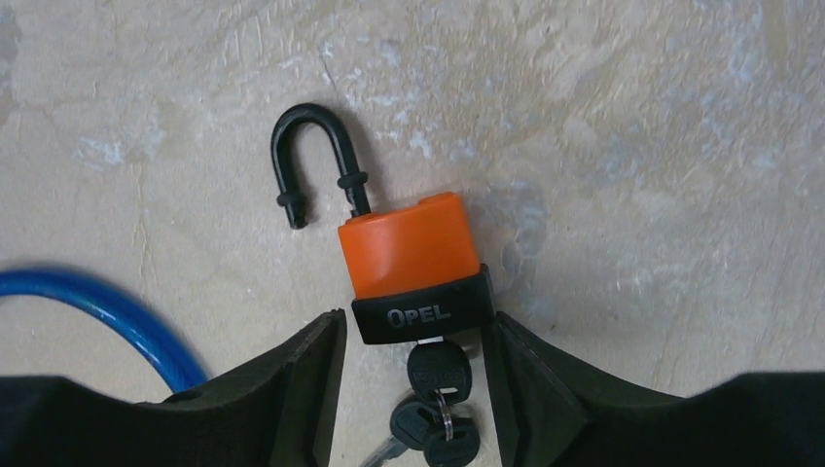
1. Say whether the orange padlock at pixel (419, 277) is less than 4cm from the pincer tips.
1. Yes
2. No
1
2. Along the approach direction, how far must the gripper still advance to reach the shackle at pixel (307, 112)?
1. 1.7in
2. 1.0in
1
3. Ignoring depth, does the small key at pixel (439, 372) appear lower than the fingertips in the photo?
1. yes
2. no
1
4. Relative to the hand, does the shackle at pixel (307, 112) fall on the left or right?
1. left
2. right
1
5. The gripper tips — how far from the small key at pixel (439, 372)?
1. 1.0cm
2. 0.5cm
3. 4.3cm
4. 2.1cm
4
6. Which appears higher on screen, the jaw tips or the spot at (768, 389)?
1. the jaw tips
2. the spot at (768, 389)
1
